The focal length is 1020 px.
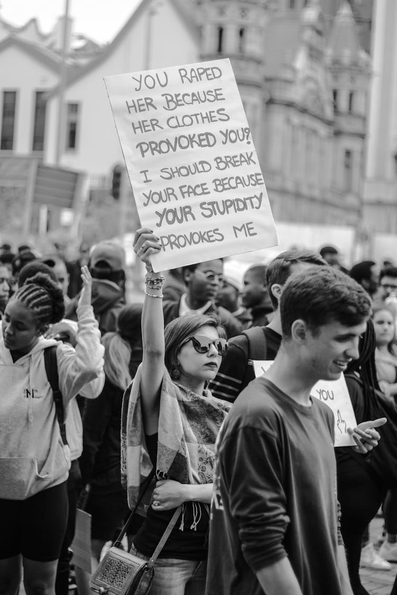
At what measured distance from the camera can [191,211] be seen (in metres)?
4.20

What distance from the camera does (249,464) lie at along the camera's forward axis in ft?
9.16

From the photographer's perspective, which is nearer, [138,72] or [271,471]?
[271,471]

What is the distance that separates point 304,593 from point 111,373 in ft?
9.43

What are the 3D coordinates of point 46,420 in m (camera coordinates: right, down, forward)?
(-0.69, 0.56, 4.61)

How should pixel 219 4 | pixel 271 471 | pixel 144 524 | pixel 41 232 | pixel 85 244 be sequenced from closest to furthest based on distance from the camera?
pixel 271 471 < pixel 144 524 < pixel 85 244 < pixel 41 232 < pixel 219 4

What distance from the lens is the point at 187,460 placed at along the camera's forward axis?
389 centimetres

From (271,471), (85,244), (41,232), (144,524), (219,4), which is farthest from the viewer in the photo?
(219,4)

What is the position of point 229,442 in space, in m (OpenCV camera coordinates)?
(0.09, 0.41, 2.85)

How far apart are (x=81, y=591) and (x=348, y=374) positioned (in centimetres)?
191

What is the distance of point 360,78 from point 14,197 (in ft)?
199

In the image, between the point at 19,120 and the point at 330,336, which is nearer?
the point at 330,336

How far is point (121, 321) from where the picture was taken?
576 centimetres

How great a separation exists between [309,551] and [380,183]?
6312 centimetres

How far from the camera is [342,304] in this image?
9.48ft

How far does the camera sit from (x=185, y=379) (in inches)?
160

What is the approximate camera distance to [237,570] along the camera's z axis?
2.93 m

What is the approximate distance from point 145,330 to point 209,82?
4.29 feet

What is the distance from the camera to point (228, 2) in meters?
56.7

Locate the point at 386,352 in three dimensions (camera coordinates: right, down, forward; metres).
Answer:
(1.38, 0.40, 7.43)

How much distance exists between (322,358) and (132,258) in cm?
3194

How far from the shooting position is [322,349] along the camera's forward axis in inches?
113
